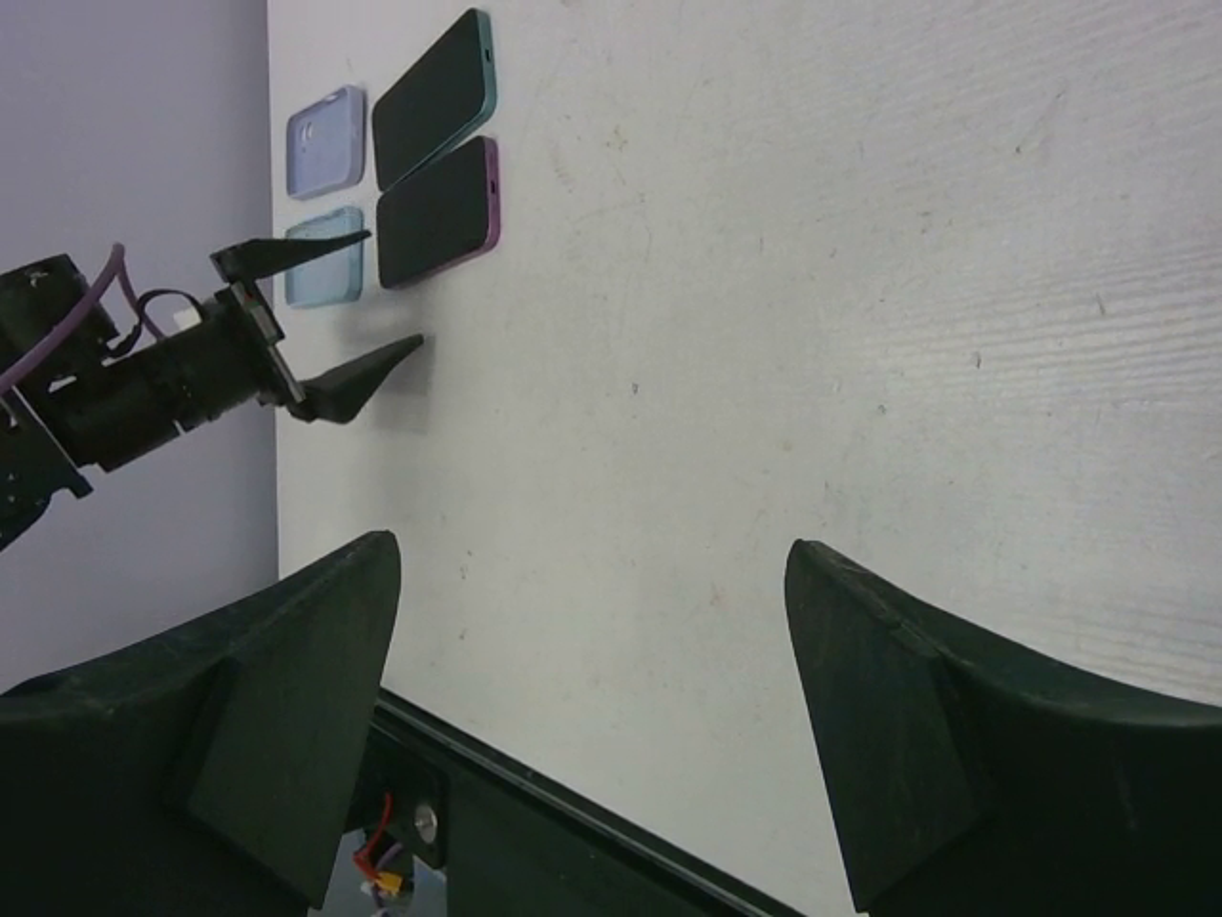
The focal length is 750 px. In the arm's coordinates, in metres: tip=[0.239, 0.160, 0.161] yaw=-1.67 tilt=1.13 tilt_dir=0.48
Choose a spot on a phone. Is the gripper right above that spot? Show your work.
Phone: pixel (443, 96)
Spot straight below the gripper: (955, 508)
Gap right in the image ~ -0.321 m
Gap up in the image ~ 0.247 m
Image right, in the arm's axes = (cos(yaw), sin(yaw)) = (cos(-1.67), sin(-1.67)) = (-0.099, -0.995)
Image up, in the arm's axes = (-sin(yaw), cos(yaw)) = (0.995, -0.099)
Move = gap right * image right + gap up * image up = -0.321 * (-0.099, -0.995) + 0.247 * (0.995, -0.099) = (0.278, 0.295) m
New position = tip + move = (0.239, 0.160) + (0.278, 0.295) = (0.517, 0.455) m
Length of the move = sqrt(0.278**2 + 0.295**2) = 0.405 m
Lined up (within 0.02 m)? 0.405 >= 0.02, so no
